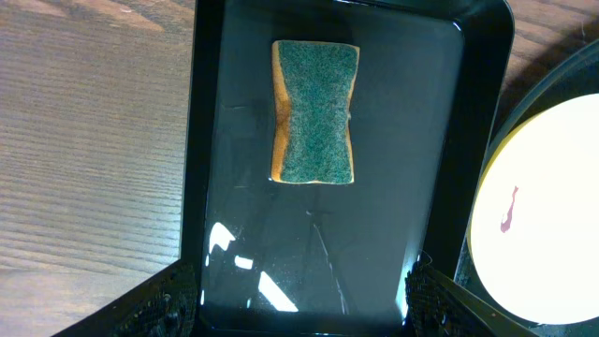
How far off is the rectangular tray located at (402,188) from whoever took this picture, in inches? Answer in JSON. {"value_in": 9.3}
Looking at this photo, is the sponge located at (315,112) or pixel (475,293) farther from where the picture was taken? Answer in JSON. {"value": "pixel (475,293)"}
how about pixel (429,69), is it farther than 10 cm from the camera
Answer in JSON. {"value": true}
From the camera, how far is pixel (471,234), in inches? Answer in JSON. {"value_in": 9.0}
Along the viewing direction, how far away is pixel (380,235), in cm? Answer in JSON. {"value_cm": 24.2}
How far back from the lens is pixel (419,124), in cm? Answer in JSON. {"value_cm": 22.7}
